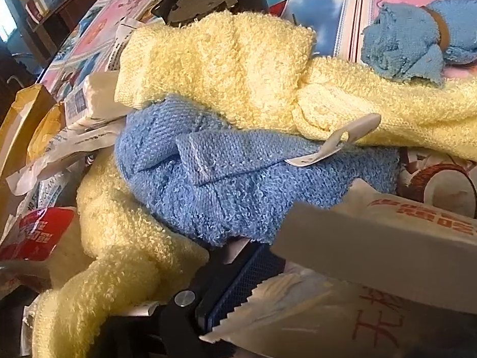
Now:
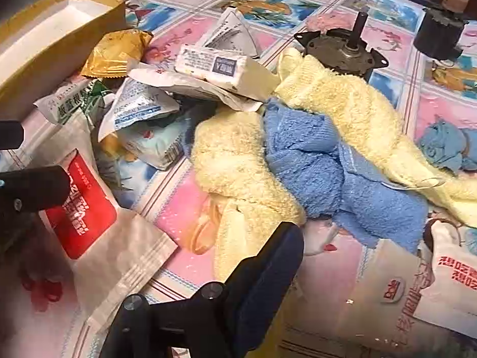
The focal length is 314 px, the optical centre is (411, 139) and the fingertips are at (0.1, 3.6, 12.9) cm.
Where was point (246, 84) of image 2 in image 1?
[105, 106]
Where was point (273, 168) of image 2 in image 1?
[137, 201]
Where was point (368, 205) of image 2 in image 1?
[259, 220]
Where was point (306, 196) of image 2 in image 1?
[185, 225]
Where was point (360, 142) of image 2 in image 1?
[239, 106]
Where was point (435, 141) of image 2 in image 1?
[379, 42]
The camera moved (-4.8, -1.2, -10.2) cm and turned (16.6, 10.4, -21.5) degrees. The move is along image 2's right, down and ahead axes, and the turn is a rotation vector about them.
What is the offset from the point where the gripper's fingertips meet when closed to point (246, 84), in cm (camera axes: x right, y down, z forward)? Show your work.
Same point in image 1: (105, 106)
Lens distortion: too large to triangulate
Estimated depth ~ 17.8 cm
Right of the camera ~ -10.5 cm
Down from the camera ~ -3.5 cm
From the fingertips = (right, down, depth) - fingertips = (-10.5, -3.5, 17.8) - (0.1, 3.6, 12.9) = (-10.6, -7.1, 4.9) cm
Would the fingertips close on that exact spot? no
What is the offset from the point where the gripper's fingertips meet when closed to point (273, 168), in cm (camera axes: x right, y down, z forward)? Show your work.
Same point in image 1: (137, 201)
Lens distortion: too large to triangulate
Estimated depth ~ 16.1 cm
Right of the camera ~ -7.6 cm
Down from the camera ~ 1.6 cm
From the fingertips = (right, down, depth) - fingertips = (-7.6, 1.6, 16.1) - (0.1, 3.6, 12.9) = (-7.7, -2.0, 3.2) cm
Would the fingertips close on that exact spot? no
